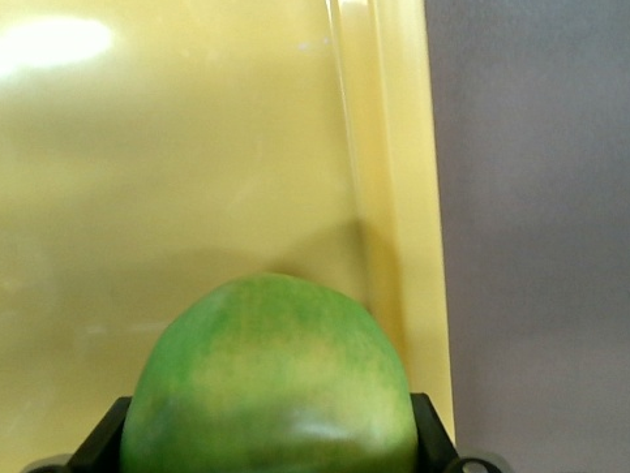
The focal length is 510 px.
**Question:** Depth estimate for the apple at (268, 421), please. Use meters. No need to be exact.
**Answer:** 0.11 metres

**Question:** Depth reading at point (449, 115) in meters? No need to be exact.
**Answer:** 0.17 metres

**Question:** At what distance from the camera does the tray floor at (121, 172) appear in meters? No need to be exact.
**Answer:** 0.18 metres

